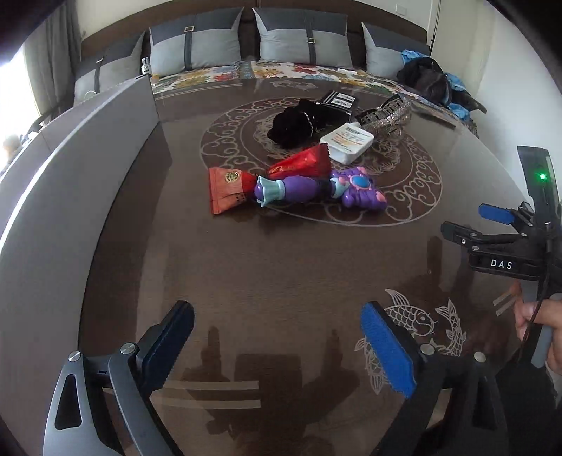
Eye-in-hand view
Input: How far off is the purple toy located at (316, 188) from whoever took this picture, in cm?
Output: roughly 17.5 cm
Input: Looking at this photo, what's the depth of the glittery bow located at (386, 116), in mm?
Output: roughly 252 mm
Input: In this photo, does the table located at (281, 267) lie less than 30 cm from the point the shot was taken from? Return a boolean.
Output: true
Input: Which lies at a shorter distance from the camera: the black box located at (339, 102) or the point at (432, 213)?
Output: the point at (432, 213)
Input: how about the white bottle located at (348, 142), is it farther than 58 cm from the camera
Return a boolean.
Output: false
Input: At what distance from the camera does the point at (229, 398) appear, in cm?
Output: roughly 11.0 cm
